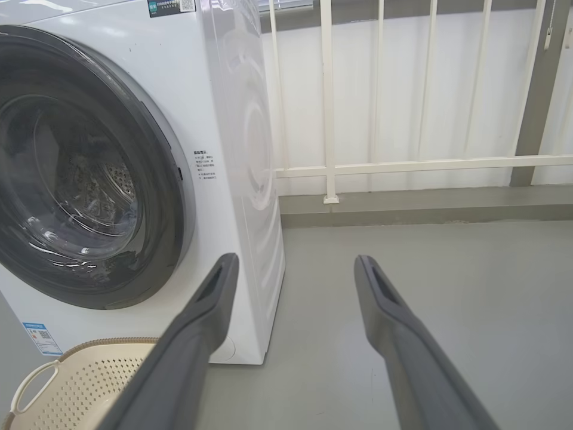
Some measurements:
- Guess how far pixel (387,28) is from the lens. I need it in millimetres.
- 1087 mm
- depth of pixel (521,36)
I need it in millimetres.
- 1053 mm
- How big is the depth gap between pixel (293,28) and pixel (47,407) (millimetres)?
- 598 mm
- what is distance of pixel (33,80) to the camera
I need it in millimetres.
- 413 mm
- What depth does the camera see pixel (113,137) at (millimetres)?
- 432 mm
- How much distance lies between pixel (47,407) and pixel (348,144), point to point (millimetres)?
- 1218 mm
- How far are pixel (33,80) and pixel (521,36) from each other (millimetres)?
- 1495 mm
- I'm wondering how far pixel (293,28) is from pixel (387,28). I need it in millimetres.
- 356 mm
